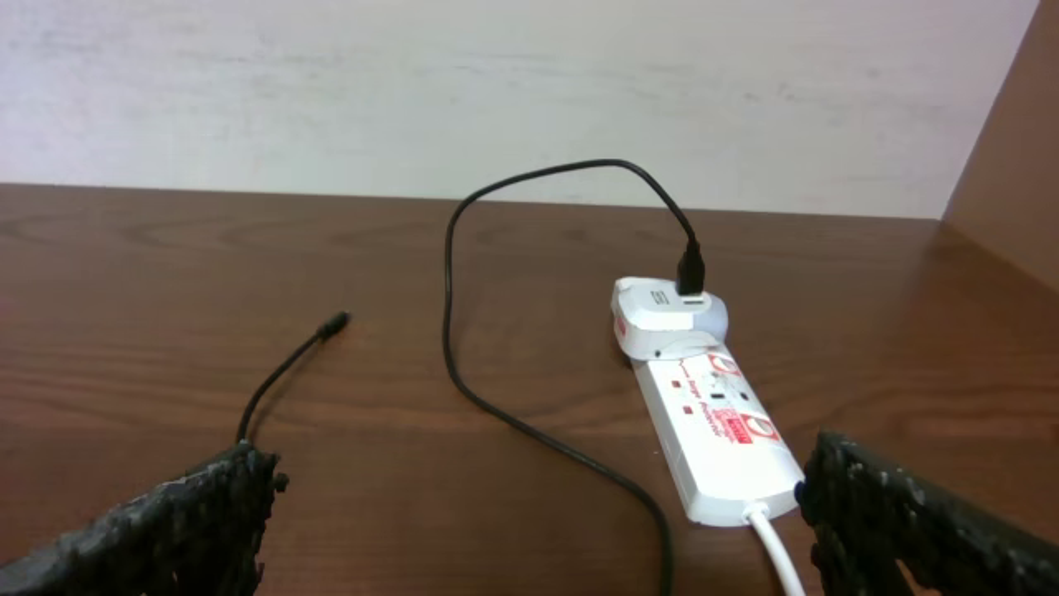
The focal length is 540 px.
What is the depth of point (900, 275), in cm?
51.2
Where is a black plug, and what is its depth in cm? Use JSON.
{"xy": [692, 267], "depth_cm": 34.1}
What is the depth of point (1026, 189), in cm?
54.4
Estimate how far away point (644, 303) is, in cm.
34.2
